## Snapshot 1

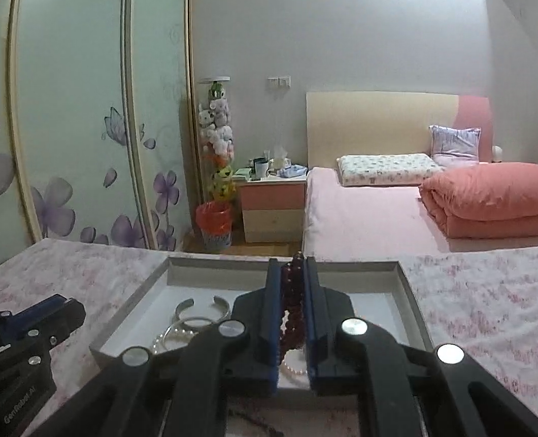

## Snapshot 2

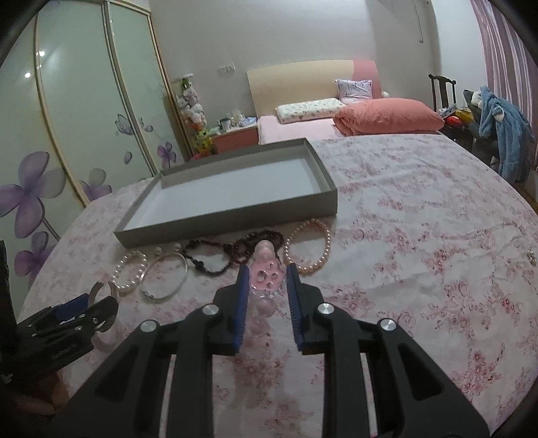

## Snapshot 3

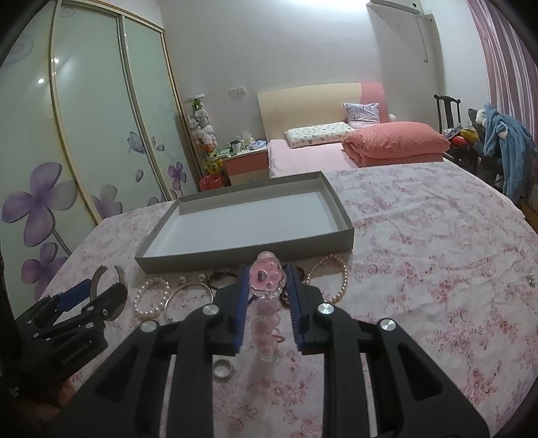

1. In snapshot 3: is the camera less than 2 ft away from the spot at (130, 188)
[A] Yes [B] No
[B] No
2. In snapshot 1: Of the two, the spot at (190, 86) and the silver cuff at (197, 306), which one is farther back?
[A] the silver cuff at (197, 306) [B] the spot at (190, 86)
[B] the spot at (190, 86)
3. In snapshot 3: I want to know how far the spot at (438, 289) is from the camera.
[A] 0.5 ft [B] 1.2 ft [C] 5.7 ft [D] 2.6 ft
[A] 0.5 ft
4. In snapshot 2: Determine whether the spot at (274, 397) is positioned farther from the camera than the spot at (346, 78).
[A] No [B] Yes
[A] No
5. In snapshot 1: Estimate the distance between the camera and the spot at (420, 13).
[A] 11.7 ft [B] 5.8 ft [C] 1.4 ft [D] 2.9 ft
[B] 5.8 ft
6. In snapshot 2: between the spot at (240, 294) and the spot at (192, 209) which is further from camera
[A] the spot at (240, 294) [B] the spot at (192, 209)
[B] the spot at (192, 209)
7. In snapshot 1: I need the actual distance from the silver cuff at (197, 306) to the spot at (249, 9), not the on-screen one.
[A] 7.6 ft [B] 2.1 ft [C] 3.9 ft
[A] 7.6 ft
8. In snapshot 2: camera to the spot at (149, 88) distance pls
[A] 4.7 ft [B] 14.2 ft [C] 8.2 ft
[A] 4.7 ft
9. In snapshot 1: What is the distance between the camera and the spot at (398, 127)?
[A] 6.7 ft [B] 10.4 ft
[A] 6.7 ft
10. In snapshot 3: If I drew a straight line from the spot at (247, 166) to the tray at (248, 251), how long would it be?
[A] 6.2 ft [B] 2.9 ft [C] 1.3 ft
[A] 6.2 ft
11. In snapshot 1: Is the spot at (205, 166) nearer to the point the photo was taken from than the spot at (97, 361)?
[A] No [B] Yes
[A] No
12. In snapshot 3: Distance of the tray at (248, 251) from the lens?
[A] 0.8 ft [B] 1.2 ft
[A] 0.8 ft
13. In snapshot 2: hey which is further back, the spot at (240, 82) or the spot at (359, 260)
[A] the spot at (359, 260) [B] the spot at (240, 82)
[B] the spot at (240, 82)
